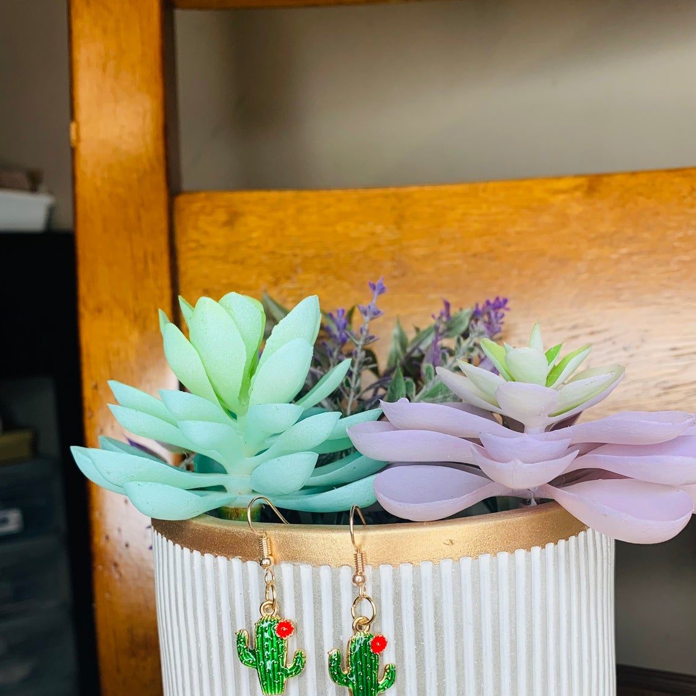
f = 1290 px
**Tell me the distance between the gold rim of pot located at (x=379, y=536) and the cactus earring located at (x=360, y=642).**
I get 2.8 cm.

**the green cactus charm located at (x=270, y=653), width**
I'd put it at 1.6 cm.

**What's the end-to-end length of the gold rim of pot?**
Around 11.0 cm long.

